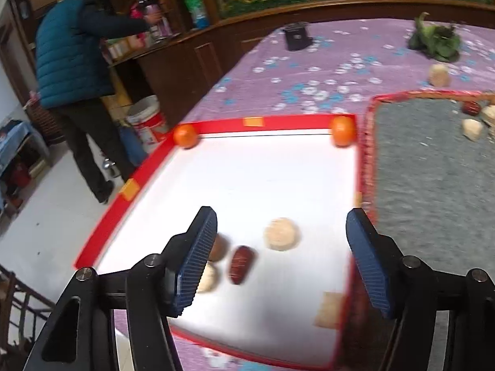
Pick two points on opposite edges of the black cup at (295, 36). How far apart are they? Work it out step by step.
Real span ≈ 6.1 cm
Edges: (284, 39), (309, 33)
Span in the image = √((309 − 284)² + (39 − 33)²) = 26 px
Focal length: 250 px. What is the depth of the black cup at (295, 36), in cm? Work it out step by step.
Depth = focal length × real span ÷ span in the image = 250 × 6.1 ÷ 26 = 58.7 cm
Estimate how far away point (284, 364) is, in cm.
11.7
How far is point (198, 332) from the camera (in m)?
0.148
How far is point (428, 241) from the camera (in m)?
0.170
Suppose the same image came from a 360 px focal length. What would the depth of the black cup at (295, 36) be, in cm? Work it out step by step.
Depth = focal length × real span ÷ span in the image = 360 × 6.1 ÷ 26 = 84.5 cm
